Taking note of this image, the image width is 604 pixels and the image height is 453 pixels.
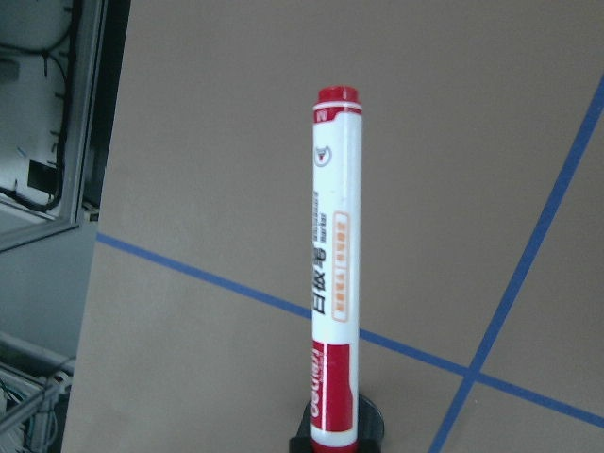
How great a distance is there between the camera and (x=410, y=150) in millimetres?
371

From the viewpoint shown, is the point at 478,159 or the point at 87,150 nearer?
the point at 478,159

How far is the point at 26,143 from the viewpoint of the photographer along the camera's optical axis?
101.8 cm

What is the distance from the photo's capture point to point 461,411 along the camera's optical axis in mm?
413

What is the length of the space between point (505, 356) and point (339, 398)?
32.4 cm

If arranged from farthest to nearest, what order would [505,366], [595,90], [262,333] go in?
1. [262,333]
2. [505,366]
3. [595,90]

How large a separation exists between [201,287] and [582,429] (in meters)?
0.378

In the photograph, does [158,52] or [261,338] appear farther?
[261,338]

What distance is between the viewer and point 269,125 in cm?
39.4

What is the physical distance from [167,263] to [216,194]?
9.3cm

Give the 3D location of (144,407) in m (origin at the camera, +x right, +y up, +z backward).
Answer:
(-0.180, -0.205, -0.500)

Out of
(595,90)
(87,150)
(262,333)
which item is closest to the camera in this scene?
(595,90)

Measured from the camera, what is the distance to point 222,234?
1.407 feet

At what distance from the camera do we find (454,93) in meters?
0.353

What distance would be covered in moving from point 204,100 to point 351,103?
31.4 cm

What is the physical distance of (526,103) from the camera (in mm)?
342

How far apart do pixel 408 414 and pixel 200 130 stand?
1.111 ft

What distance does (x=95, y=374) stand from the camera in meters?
0.506

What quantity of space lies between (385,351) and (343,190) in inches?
13.05

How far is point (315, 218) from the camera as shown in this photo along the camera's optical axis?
126 millimetres

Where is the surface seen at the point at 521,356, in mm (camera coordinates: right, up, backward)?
(195, -114, -388)

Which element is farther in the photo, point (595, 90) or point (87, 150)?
point (87, 150)

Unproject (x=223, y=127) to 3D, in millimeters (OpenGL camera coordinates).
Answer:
(-73, 93, -405)
